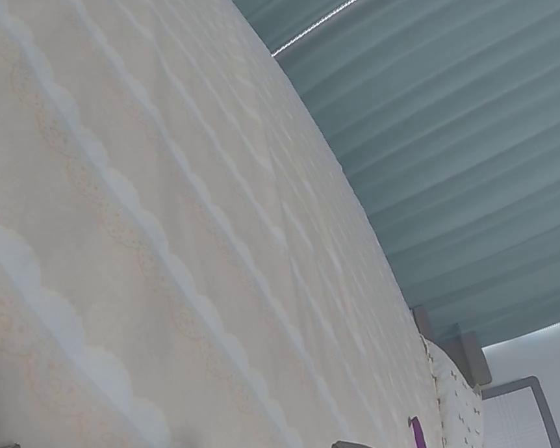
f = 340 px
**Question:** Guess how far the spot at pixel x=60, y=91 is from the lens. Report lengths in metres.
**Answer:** Around 0.152 metres

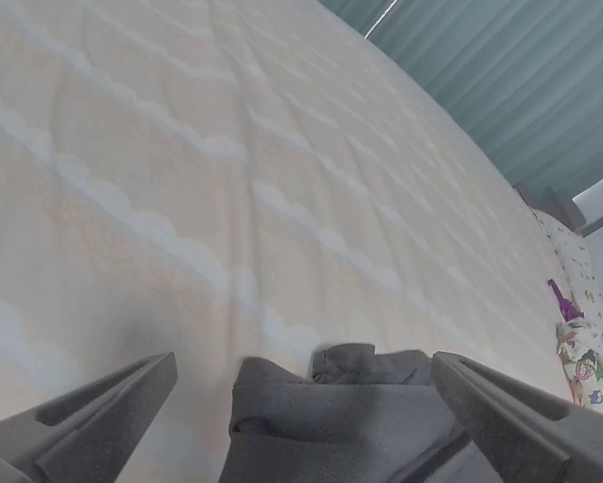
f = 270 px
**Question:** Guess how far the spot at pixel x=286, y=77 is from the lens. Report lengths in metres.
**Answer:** Around 0.283 metres

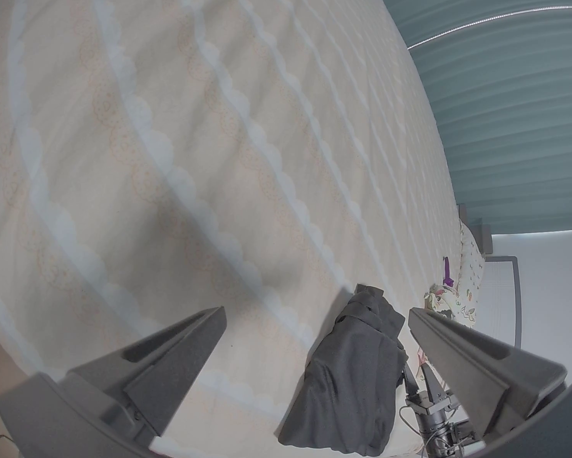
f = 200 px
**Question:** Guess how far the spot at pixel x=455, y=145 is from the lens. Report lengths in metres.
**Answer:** Around 1.064 metres

